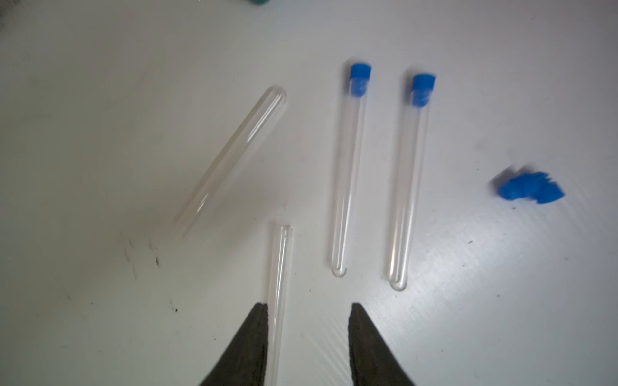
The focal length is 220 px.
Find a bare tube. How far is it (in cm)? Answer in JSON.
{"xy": [245, 140], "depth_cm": 18.8}
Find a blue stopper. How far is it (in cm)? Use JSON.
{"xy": [361, 68], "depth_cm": 17.3}
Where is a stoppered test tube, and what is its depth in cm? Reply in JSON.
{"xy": [417, 107], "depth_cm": 17.8}
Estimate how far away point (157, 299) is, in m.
0.198
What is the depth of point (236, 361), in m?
0.063
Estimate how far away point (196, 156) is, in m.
0.192
